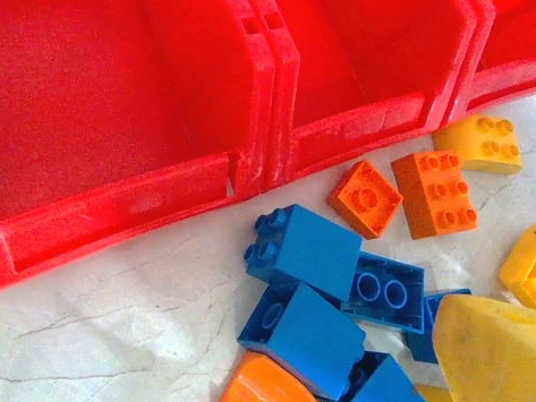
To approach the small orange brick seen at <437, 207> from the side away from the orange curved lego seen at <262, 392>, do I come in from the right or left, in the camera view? right
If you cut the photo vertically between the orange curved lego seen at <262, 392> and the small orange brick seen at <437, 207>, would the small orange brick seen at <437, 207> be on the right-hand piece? yes
